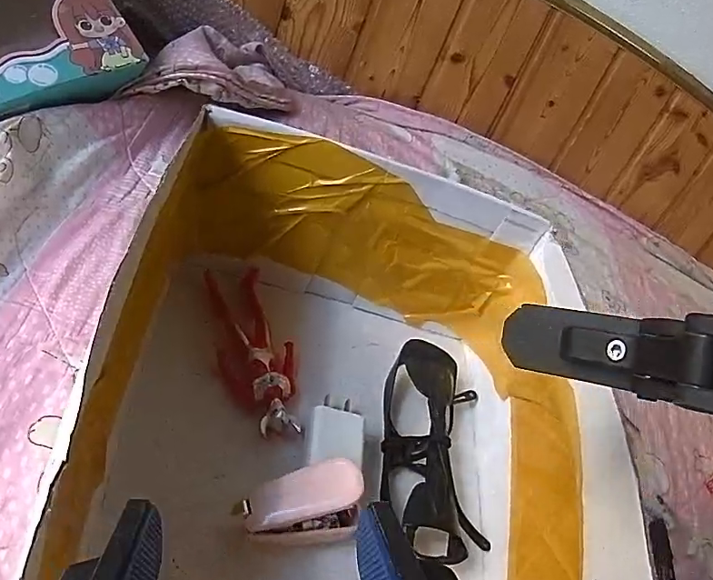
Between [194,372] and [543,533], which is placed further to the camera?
[194,372]

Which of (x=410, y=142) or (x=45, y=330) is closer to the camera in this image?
(x=45, y=330)

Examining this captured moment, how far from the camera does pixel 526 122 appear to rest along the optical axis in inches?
25.37

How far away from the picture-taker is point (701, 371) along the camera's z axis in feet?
0.312

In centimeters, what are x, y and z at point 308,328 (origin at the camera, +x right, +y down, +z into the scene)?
(-3.1, 2.5, 36.5)

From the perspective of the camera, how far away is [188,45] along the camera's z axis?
1.612 feet

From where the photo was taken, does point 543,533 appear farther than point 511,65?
No

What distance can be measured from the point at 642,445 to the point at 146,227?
422mm

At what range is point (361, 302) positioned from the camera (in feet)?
1.290

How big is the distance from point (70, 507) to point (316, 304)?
23.0cm

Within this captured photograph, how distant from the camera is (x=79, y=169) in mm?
385

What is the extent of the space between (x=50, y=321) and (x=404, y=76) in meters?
0.489

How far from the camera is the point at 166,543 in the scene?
238 millimetres

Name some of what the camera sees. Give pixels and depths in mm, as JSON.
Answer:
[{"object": "box", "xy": [559, 445], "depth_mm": 274}]

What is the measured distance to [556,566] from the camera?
0.238 metres

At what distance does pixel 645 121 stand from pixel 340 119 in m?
0.382

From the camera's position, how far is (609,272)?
603mm

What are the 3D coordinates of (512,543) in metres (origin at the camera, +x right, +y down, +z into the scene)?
(0.092, 0.136, 0.281)
